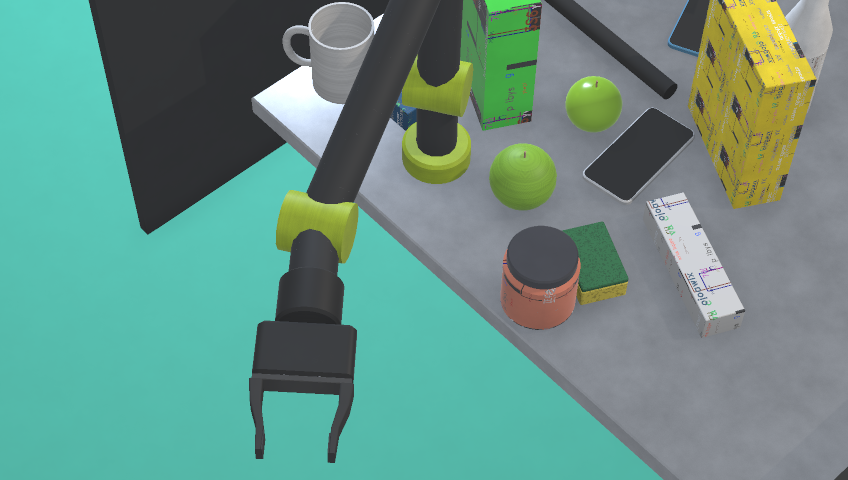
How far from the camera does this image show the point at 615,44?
2055mm

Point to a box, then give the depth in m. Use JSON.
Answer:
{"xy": [750, 97], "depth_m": 1.801}

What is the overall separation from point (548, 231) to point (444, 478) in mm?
741

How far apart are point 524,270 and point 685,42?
49.4cm

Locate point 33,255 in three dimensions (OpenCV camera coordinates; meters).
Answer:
(-0.653, 0.026, 2.661)

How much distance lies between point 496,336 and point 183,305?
1.686 feet

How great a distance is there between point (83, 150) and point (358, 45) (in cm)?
99.9

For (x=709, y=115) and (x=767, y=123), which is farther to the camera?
(x=709, y=115)

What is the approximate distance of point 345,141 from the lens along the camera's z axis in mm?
1635

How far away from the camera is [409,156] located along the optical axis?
6.331 ft

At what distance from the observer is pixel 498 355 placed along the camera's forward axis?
254.9 cm

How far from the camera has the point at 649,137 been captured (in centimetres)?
198.3

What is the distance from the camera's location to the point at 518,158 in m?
1.88

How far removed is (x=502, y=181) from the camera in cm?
187.7

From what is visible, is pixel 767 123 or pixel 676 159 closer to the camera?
pixel 767 123

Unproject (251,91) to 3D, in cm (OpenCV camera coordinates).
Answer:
(-28.6, -24.6, 264.0)

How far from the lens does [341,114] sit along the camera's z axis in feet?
5.42

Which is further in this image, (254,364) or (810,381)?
(810,381)
